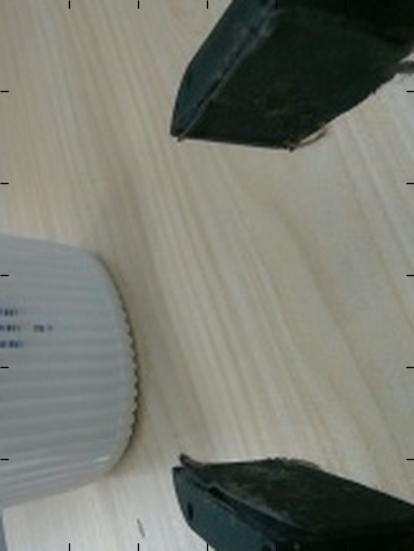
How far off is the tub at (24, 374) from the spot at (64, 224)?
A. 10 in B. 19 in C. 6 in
C. 6 in
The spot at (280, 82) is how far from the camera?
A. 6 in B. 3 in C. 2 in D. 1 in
B. 3 in
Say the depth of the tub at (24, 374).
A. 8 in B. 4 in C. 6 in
A. 8 in
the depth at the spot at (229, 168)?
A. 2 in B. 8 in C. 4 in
B. 8 in
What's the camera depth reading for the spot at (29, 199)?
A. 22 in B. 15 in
B. 15 in
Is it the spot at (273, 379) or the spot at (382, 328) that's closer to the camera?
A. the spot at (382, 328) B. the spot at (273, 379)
A. the spot at (382, 328)
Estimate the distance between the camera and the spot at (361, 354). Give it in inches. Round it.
6 in
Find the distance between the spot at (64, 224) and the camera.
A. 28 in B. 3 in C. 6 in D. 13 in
D. 13 in
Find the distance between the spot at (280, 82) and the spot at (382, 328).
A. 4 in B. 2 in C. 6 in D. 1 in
A. 4 in
